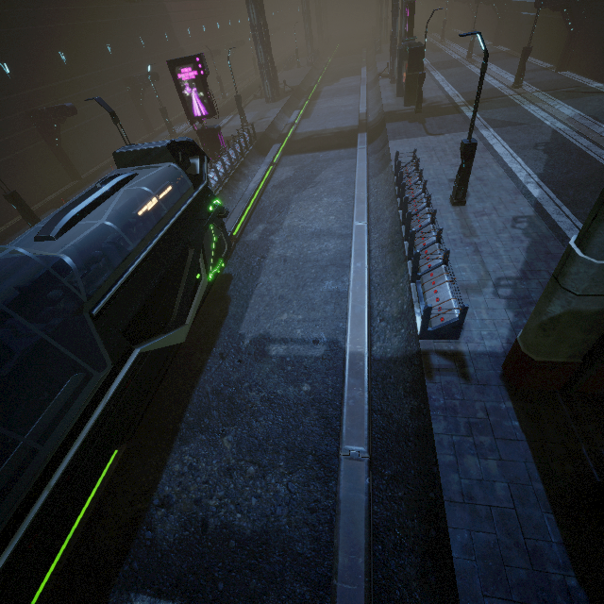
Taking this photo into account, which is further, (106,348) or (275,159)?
(275,159)

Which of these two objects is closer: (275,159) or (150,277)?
(150,277)

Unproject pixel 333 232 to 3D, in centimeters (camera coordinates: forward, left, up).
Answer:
(1492, -156, 343)

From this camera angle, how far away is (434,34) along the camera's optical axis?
5428cm

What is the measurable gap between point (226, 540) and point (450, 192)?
15.1 meters

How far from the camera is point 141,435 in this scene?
8797 millimetres

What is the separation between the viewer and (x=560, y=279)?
509 centimetres

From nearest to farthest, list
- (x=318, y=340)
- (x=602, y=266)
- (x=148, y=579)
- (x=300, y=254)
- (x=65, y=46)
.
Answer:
(x=602, y=266) → (x=148, y=579) → (x=318, y=340) → (x=300, y=254) → (x=65, y=46)

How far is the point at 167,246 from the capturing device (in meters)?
8.48

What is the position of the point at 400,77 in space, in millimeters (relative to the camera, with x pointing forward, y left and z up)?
(26078, -8516, 19355)

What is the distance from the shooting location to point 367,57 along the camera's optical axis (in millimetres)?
54406

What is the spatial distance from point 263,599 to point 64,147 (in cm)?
3133

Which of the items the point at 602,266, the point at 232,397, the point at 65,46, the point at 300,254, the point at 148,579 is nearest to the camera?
the point at 602,266

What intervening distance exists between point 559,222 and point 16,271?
23.9 meters

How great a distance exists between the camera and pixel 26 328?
645 cm

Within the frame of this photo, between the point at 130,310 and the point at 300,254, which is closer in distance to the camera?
the point at 130,310

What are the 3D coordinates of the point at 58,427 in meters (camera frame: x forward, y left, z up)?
(5.33, 4.29, -2.21)

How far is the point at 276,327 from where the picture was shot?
1098 cm

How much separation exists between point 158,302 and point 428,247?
8.66 m

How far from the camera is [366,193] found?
51.5ft

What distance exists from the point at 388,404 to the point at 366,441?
1454 mm

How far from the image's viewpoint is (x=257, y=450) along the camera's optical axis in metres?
7.97

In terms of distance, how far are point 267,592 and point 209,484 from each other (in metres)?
2.57
